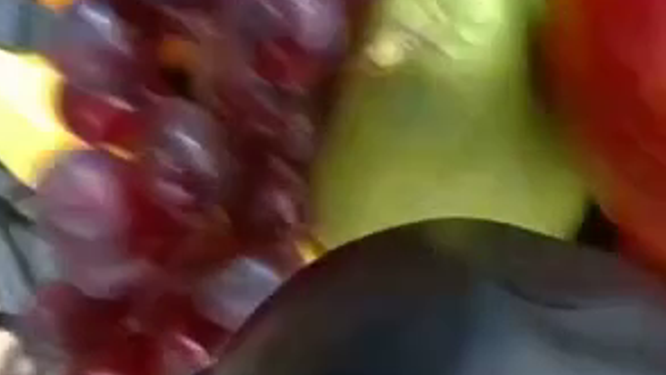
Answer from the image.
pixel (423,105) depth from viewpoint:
13.6 cm
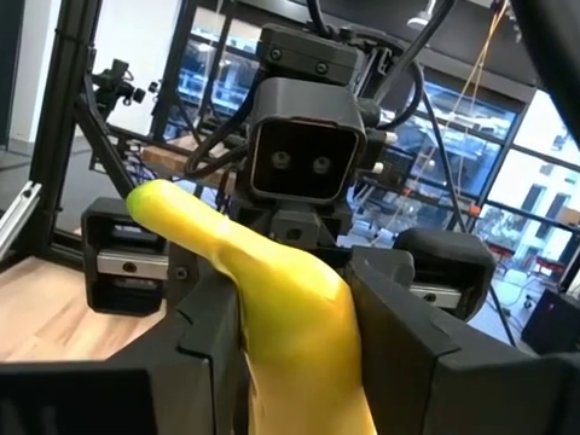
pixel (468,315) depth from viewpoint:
19.2 cm
